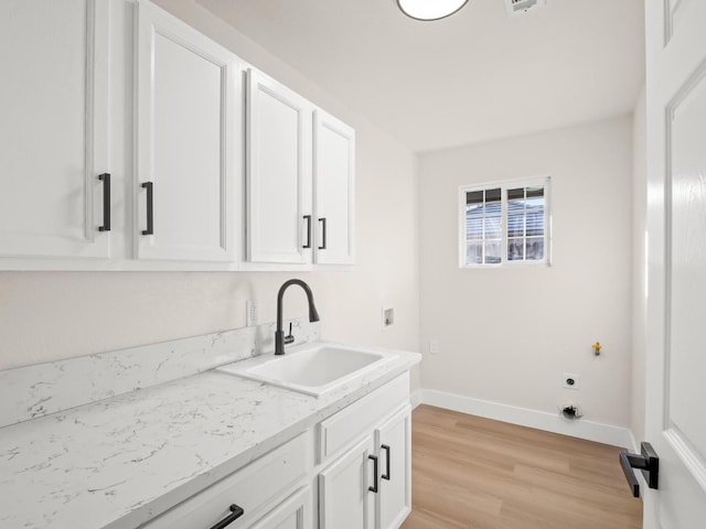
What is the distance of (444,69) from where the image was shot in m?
2.06

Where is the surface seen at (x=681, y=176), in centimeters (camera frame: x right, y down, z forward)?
(56, -15, 60)

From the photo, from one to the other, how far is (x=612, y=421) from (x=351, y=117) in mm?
3074

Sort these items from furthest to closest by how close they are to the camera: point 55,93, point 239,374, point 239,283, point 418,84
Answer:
point 418,84, point 239,283, point 239,374, point 55,93

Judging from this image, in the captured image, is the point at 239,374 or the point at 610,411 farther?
the point at 610,411

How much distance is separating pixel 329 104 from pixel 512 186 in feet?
6.07

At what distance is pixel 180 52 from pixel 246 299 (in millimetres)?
1057

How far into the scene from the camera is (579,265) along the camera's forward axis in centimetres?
288

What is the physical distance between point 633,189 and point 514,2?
1.85 metres

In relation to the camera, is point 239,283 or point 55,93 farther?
point 239,283

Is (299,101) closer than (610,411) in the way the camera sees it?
Yes

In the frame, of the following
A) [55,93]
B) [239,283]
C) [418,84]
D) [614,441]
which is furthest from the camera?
[614,441]

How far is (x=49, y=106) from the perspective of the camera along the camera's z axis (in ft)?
2.67

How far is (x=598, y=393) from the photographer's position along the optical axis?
2.80m

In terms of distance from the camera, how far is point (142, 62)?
1.00 metres

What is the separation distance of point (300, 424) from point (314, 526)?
0.39 meters

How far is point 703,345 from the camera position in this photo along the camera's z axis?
52cm

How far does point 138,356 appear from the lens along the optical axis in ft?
4.14

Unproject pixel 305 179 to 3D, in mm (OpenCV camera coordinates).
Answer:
(-218, -389, 1613)

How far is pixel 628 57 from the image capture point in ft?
6.39

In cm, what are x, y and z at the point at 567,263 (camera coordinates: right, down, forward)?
(177, 0, 293)

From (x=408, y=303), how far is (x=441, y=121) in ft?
5.35

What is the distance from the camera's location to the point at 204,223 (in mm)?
1177
